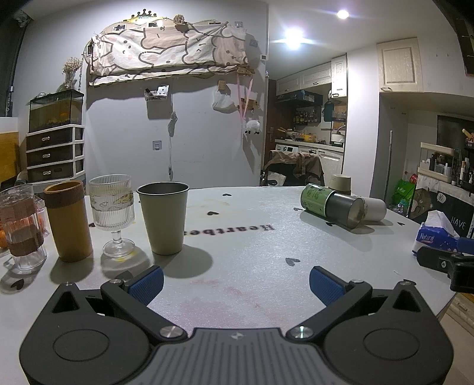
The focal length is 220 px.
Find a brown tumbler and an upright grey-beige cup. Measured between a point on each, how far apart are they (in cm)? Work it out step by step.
Brown tumbler: at (68, 221), depth: about 26.1 cm
Upright grey-beige cup: at (163, 217), depth: about 30.6 cm
Difference across the image: about 14.7 cm
Depth difference = 30.6 - 26.1 = 4.5 cm
Straight-line distance = sqrt(difference across the image^2 + depth difference^2) = sqrt(14.7^2 + 4.5^2) = 15.4 cm
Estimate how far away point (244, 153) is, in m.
1.34
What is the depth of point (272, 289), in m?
0.27
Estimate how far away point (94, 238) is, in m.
0.36
